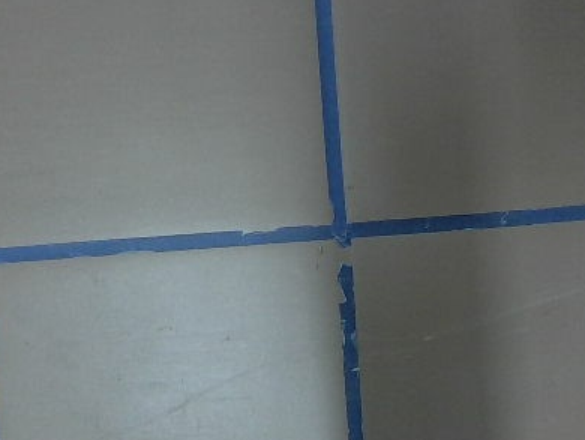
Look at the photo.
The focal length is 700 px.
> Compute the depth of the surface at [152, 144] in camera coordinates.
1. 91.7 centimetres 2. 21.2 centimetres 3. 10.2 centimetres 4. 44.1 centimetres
4.
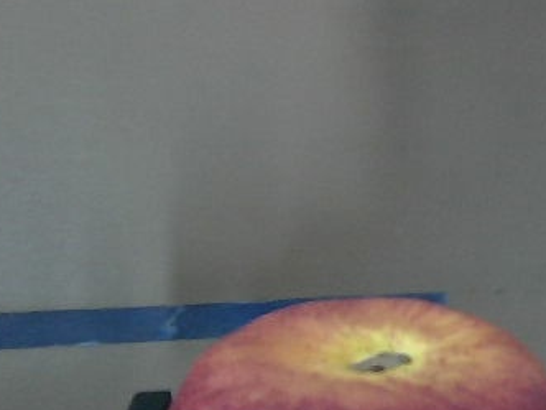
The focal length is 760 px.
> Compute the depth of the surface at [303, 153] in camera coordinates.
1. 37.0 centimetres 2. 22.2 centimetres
2.
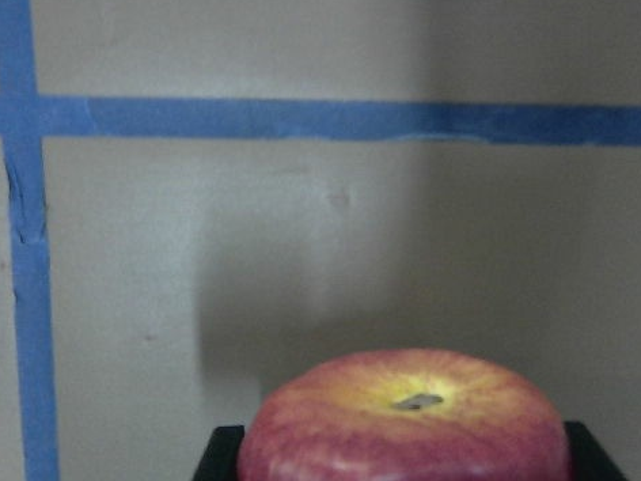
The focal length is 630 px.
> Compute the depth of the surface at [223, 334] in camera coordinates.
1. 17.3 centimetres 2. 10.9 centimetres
1.
